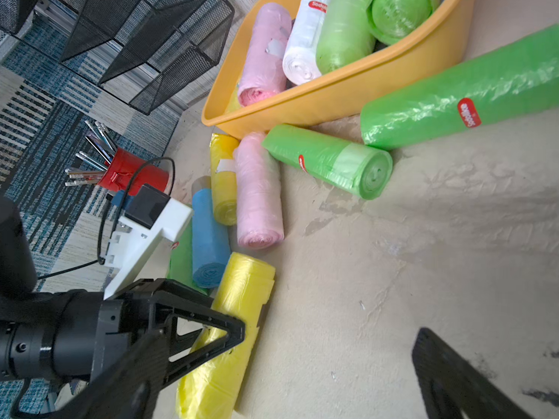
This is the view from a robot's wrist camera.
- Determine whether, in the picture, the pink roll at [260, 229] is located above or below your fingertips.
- The pink roll at [260, 229] appears above the fingertips in the picture.
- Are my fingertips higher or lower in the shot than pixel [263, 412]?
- The fingertips are higher in the shot.
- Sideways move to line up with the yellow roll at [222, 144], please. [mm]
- About 101 mm to the left.
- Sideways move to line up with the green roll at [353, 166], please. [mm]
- About 53 mm to the right.
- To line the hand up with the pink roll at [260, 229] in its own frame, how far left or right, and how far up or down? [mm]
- Move 30 mm to the left and 53 mm down.
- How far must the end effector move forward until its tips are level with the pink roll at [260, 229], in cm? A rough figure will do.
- Roughly 16 cm ahead of the tips.
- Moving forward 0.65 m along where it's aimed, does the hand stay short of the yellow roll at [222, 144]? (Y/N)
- N.
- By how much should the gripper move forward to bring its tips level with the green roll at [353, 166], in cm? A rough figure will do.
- The green roll at [353, 166]: 14 cm.
